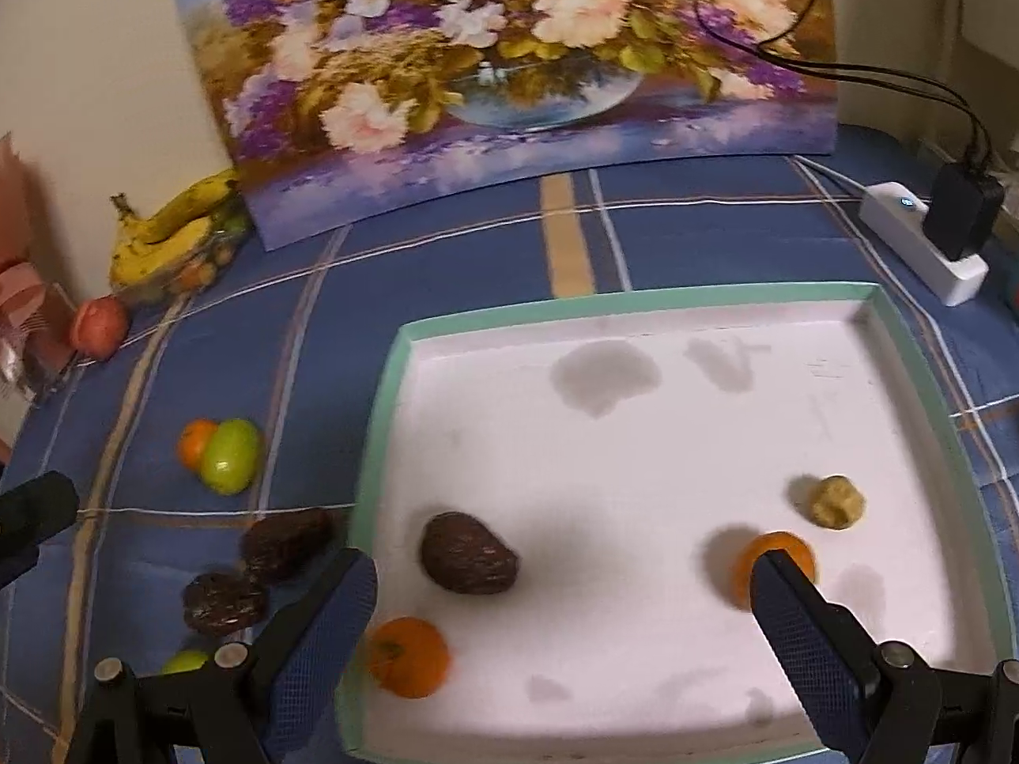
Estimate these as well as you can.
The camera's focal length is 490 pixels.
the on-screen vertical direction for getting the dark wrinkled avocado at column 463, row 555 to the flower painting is up
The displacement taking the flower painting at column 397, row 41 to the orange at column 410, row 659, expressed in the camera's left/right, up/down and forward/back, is 3.0 inches right, 15.9 inches down and 5.0 inches back.
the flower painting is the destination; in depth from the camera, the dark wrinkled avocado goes farther
